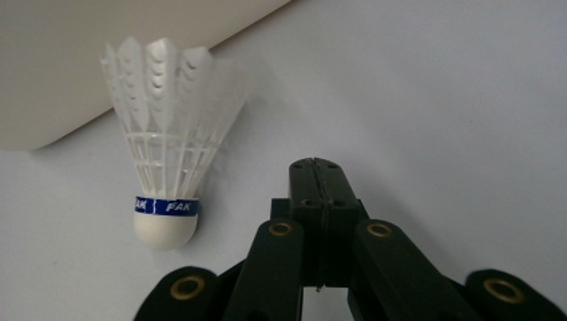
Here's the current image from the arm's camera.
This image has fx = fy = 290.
The camera is separated from the surface at (x=338, y=90) by 14.8 cm.
Compared with the surface at (x=523, y=189), the surface at (x=129, y=216) is farther from the lens by 3.5 cm.
The surface at (x=443, y=248) has a depth from the camera of 11.1 cm.
Measured from the camera, the surface at (x=475, y=256) is 10.7 cm away.
The z-distance from the camera to the surface at (x=157, y=218) is 12.6 cm.
The surface at (x=294, y=165) is at a depth of 10.1 cm.
